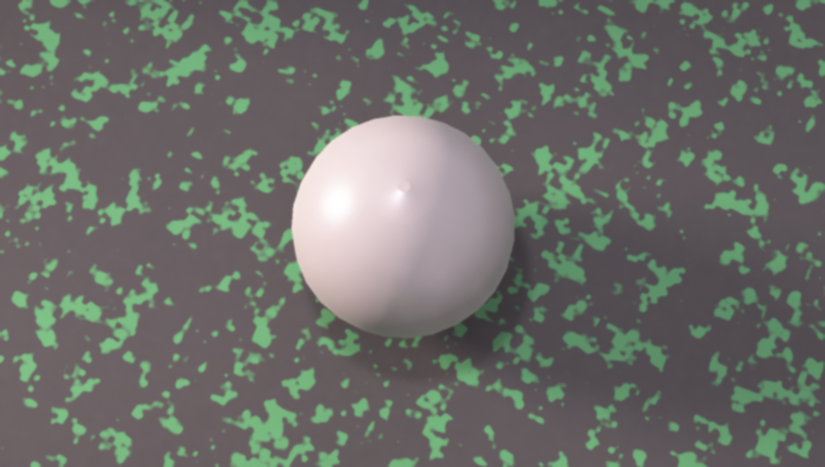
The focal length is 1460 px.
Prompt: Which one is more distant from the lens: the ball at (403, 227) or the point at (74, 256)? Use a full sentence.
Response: Of the two, the ball at (403, 227) and the point at (74, 256), the farther is the point at (74, 256).

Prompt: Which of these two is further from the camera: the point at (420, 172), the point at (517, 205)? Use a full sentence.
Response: Between the point at (420, 172) and the point at (517, 205), the greater distance from the camera belongs to the point at (517, 205).

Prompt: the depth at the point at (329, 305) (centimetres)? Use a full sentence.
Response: The point at (329, 305) lies at roughly 46.4 cm from the camera.

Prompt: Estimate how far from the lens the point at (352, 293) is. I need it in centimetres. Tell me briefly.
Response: The point at (352, 293) sits 44.9 cm from the camera.

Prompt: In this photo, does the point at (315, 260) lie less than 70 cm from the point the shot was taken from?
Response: yes

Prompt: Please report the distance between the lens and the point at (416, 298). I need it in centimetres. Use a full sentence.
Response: The z-distance from the camera to the point at (416, 298) is 44.6 cm.

